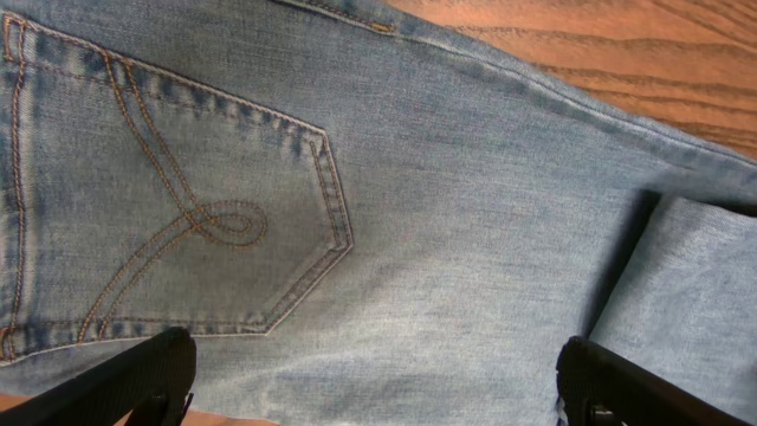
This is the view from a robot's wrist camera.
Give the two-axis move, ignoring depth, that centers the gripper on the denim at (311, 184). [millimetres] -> Left 34 mm and up 1 mm.
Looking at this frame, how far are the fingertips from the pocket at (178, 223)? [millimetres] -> Approximately 141 mm.
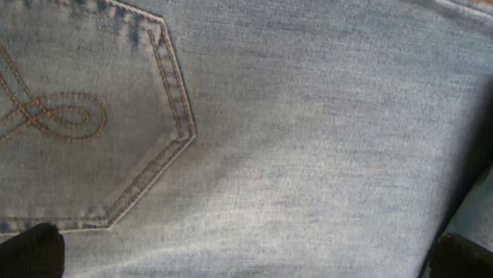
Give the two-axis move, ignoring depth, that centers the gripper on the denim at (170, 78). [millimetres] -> Left 39 mm and up 1 mm.
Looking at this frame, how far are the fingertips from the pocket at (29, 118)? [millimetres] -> Approximately 142 mm.
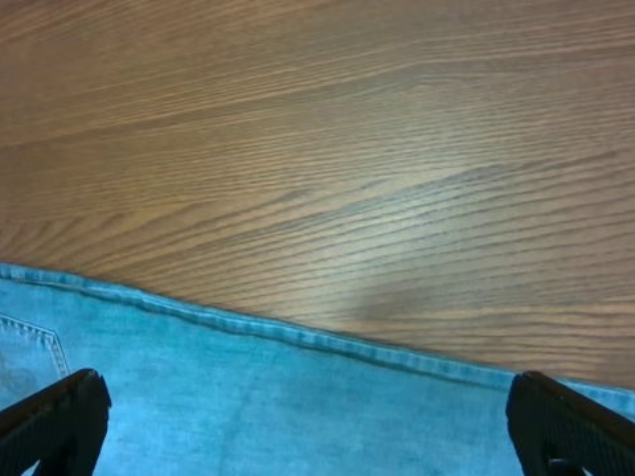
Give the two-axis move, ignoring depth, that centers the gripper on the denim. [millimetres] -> Left 52 mm and down 219 mm.
